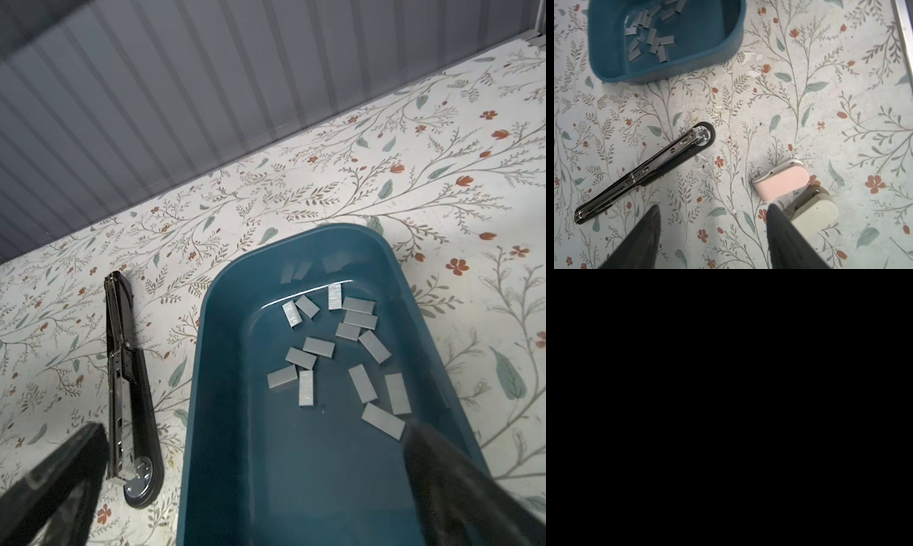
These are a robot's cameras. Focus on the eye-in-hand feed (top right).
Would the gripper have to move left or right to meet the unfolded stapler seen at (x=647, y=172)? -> left
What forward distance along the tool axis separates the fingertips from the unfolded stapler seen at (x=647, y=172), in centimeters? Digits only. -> 13.9
